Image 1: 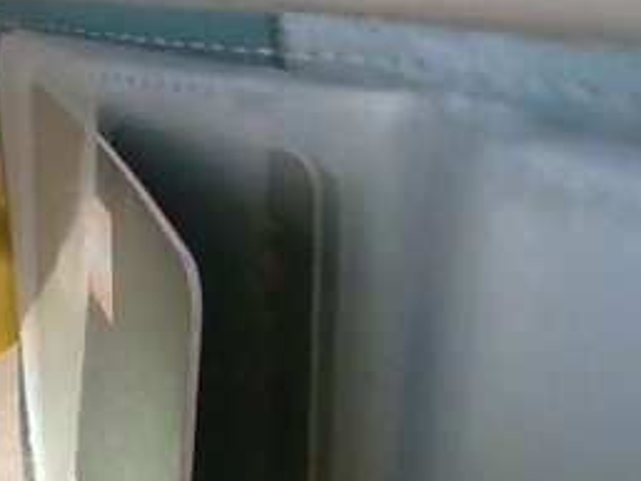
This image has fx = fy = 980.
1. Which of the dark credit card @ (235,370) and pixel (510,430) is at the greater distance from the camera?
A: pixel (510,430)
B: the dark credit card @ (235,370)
B
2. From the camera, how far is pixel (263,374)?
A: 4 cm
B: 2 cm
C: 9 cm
C
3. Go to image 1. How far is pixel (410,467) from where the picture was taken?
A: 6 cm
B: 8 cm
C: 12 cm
B
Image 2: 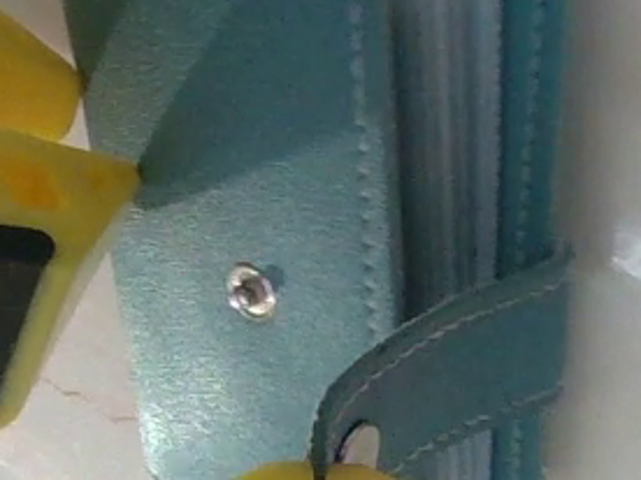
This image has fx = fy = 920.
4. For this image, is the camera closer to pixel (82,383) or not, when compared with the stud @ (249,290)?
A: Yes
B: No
B
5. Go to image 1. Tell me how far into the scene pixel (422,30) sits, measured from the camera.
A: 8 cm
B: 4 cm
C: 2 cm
A
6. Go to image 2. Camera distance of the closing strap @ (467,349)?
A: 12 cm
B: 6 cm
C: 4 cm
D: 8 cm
A
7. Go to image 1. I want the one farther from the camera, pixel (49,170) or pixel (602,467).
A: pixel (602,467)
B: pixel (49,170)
B
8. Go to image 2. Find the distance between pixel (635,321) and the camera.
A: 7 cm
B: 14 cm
B
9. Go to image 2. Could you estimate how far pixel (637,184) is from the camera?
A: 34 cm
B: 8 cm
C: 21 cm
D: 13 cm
D
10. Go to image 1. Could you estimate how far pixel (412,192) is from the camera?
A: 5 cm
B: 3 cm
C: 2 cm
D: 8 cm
D
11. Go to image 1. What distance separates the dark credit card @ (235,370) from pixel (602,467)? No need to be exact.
4 cm.
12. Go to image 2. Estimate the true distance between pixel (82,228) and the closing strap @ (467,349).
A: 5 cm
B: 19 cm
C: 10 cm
A
